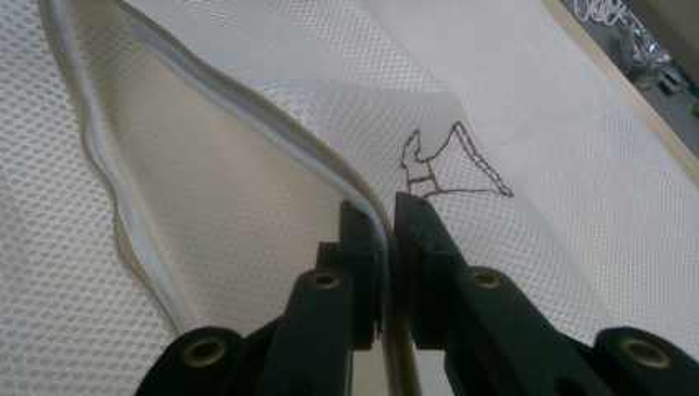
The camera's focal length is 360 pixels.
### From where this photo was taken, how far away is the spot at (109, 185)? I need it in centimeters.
16.7 cm.

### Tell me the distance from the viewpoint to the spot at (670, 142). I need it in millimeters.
331 mm.

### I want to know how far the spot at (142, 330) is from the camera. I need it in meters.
0.150 m.

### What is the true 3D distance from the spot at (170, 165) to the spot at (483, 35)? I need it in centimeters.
27.0 cm.

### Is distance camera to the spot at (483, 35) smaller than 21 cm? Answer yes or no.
No.

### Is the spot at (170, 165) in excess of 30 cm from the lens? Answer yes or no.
No.

